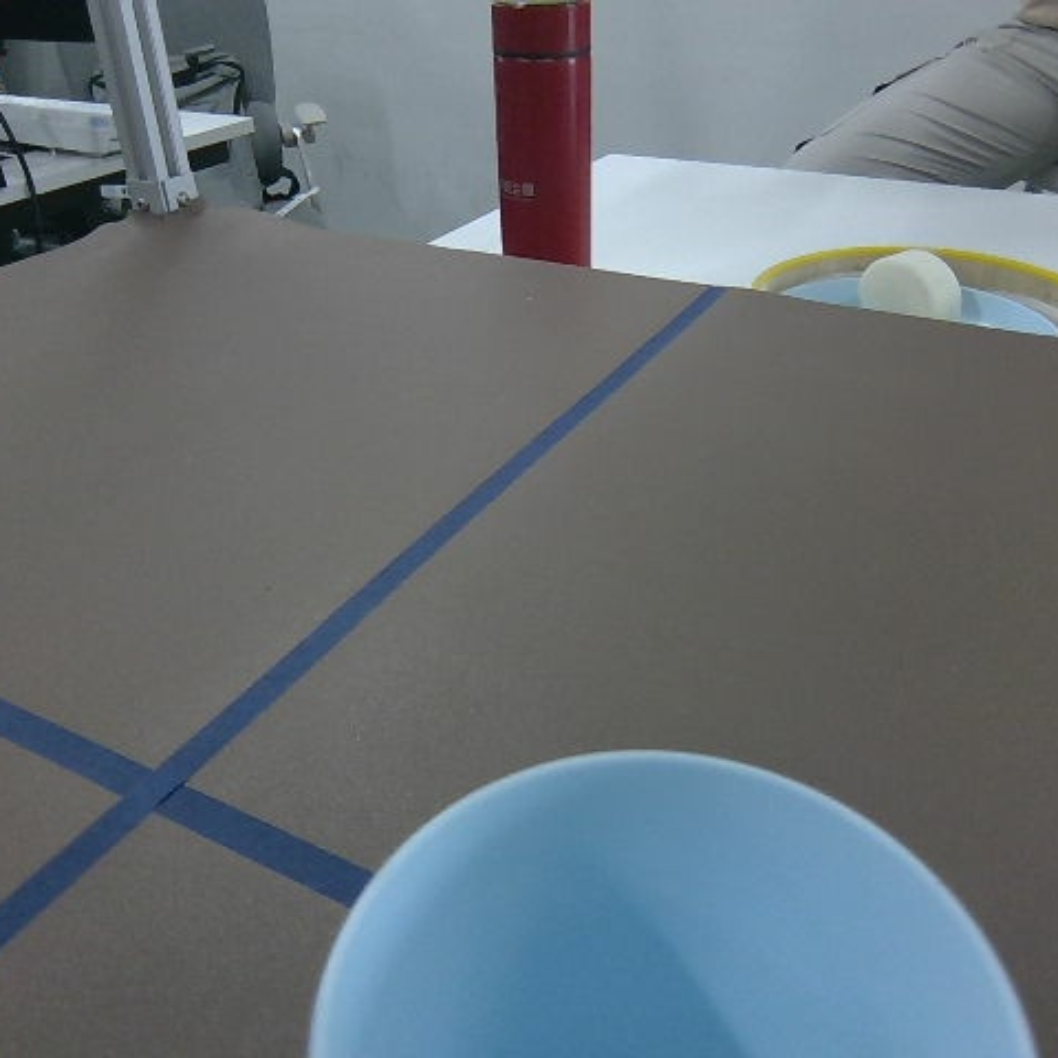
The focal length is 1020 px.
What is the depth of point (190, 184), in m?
0.697
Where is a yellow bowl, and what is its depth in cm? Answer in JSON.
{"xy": [1052, 294], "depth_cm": 66.3}
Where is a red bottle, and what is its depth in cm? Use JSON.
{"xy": [545, 128], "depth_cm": 65.3}
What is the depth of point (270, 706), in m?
0.283
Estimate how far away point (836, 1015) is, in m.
0.132
